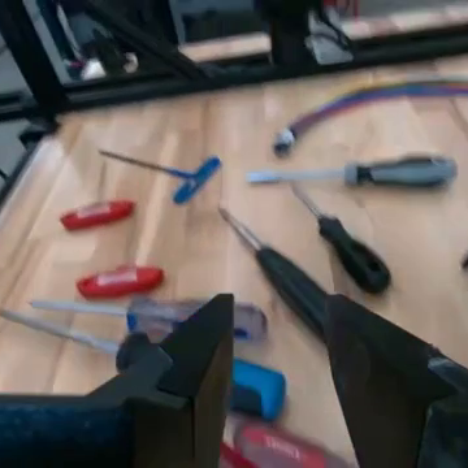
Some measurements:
Need the left-right offset of the black ribbed screwdriver handle at (x=363, y=264) wrt the fingertips. (Unit: meters)
right by 0.081
What advance is still needed to bring the fingertips level with the black ribbed screwdriver handle at (x=363, y=264), in meters? Leave out the unit.
0.196
